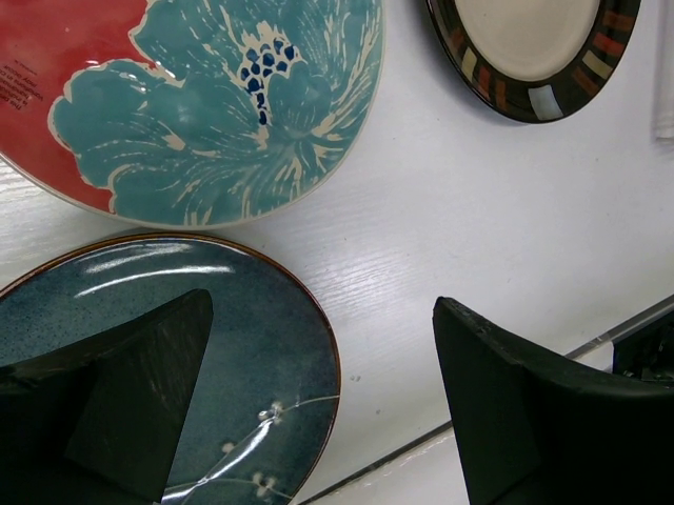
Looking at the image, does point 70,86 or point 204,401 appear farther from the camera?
point 204,401

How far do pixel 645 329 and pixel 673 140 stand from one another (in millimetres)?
215

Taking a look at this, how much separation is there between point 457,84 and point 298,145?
0.455 ft

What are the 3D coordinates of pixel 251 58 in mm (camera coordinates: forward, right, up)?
(222, -46, 107)

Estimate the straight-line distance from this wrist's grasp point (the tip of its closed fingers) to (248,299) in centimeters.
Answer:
10.5

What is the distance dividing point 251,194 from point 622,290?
43.6 centimetres

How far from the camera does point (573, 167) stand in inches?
14.73

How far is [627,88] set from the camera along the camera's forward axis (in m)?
0.386

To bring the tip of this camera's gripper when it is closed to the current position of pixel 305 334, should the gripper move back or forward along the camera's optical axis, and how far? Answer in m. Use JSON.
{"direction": "forward", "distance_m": 0.111}

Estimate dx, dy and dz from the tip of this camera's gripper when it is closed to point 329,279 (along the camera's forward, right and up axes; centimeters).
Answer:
(13.2, 0.1, 0.1)

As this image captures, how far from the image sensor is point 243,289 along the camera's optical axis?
9.41 inches

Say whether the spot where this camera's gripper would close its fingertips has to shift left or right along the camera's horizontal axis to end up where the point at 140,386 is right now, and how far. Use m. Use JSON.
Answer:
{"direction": "left", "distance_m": 0.041}

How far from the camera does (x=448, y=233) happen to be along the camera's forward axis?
32.2cm

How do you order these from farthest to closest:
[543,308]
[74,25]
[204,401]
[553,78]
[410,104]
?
[543,308] > [553,78] > [410,104] > [204,401] > [74,25]

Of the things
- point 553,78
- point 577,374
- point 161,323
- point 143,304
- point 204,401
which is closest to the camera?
point 577,374

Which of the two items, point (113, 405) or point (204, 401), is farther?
point (204, 401)

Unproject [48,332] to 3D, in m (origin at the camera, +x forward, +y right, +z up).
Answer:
(0.200, -0.141, -0.037)

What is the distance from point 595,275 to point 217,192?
1.289ft

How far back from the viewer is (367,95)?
9.49 inches

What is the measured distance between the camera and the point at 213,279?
22.9 cm

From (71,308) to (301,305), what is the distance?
0.394 ft

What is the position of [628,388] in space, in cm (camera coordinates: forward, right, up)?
(6.4, 4.6, -2.1)

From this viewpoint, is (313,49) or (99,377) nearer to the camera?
(99,377)

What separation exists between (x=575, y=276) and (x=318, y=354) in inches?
11.44

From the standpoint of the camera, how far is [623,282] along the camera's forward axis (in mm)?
452

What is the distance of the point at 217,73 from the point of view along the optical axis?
21.6 centimetres

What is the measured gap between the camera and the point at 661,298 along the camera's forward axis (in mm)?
498
